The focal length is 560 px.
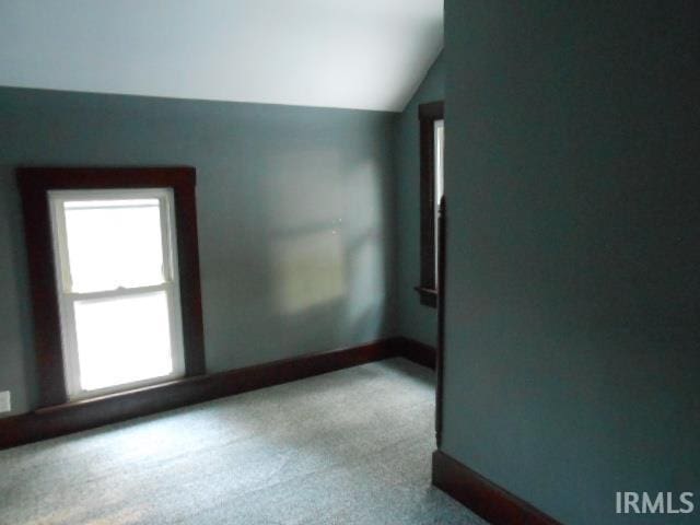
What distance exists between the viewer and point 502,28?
2107mm

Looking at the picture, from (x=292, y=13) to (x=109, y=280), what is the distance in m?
1.83

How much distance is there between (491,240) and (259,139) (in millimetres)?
1947

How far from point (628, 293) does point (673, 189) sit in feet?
1.14

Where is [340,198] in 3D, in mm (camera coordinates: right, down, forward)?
(-67, -458, 4047)

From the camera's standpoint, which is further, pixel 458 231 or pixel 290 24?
pixel 290 24

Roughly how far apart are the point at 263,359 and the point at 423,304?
1238 mm

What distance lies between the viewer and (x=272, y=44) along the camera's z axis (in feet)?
10.4

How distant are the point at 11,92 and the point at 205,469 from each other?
6.96 ft

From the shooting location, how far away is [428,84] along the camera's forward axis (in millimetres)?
3924

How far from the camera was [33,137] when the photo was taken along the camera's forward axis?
2.95 meters

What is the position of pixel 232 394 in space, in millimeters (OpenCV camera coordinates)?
(-770, 863, 3697)

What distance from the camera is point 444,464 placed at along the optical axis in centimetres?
254

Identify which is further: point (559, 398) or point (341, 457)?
point (341, 457)

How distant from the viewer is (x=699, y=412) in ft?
5.36

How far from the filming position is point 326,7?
304cm

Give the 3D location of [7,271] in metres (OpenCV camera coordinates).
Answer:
(-1.80, 0.05, 2.96)

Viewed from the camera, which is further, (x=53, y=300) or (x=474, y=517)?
(x=53, y=300)

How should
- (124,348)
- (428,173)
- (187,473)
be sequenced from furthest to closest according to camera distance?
(428,173) > (124,348) > (187,473)

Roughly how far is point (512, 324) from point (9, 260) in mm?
2550

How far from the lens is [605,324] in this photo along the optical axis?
6.08ft

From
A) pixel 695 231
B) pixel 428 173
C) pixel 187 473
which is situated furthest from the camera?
pixel 428 173

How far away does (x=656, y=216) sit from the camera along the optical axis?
1684mm
